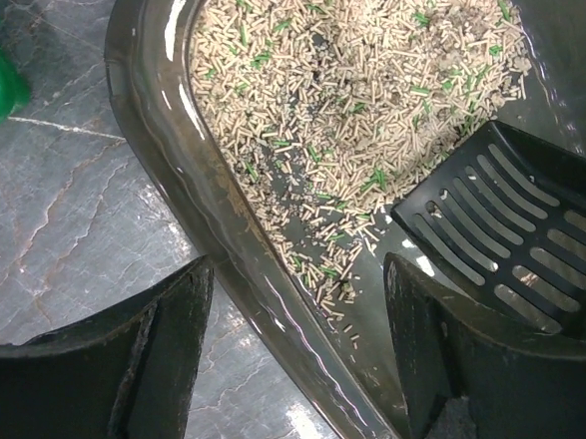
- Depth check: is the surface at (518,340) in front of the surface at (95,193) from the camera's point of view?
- yep
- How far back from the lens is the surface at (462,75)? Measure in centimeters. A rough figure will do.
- Looks like 25 cm.
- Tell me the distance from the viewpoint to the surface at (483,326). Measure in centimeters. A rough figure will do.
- Around 8 cm.
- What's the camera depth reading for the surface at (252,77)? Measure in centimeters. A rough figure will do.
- I'd estimate 22 cm.
